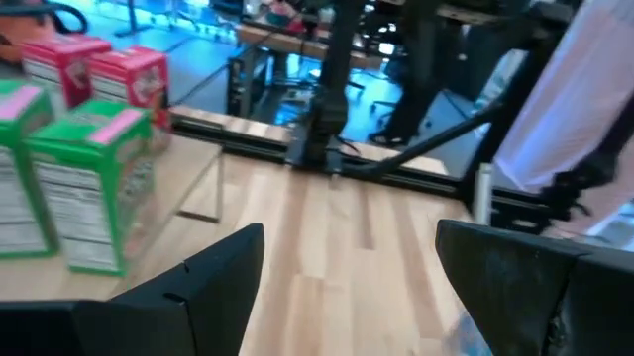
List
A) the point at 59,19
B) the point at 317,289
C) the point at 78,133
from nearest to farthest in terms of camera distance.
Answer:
the point at 78,133
the point at 317,289
the point at 59,19

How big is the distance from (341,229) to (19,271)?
0.446 metres

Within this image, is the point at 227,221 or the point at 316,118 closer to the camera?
the point at 227,221

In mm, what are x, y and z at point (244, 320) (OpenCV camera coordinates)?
(-21, 38, 86)

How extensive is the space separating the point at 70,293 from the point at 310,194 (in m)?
0.464

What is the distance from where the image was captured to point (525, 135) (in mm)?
3206

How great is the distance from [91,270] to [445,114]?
14.242 feet

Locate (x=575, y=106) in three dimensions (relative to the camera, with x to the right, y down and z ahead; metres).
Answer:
(2.159, -0.635, 2.683)

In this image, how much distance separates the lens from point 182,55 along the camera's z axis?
371.2 centimetres

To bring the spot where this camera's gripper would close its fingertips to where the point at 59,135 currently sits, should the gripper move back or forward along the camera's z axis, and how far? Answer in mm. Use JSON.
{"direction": "forward", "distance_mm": 88}

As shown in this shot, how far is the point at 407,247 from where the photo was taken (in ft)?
1.955

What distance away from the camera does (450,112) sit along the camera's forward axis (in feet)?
13.860

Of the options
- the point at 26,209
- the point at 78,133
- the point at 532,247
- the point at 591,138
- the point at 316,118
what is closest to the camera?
the point at 532,247

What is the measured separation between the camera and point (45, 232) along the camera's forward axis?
0.247 metres

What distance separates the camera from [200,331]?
0.207ft

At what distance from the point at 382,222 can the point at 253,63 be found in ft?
5.648

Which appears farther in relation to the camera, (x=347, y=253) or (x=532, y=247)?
(x=347, y=253)

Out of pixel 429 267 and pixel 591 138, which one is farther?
pixel 591 138

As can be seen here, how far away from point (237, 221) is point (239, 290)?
1.624 feet

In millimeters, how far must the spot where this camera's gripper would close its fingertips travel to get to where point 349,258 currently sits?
448

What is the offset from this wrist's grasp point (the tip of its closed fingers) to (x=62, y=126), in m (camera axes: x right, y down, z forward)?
(-0.178, -0.055, 0.098)

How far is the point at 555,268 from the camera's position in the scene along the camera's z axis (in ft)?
0.204

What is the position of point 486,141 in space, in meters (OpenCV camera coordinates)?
(0.362, -0.085, 0.692)

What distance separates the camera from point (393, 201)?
71.5 centimetres

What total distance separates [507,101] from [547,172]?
8.417 feet

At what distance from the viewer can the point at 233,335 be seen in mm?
79

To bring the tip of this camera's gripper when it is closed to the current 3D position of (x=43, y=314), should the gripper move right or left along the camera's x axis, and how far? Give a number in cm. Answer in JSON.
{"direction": "left", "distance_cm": 4.0}
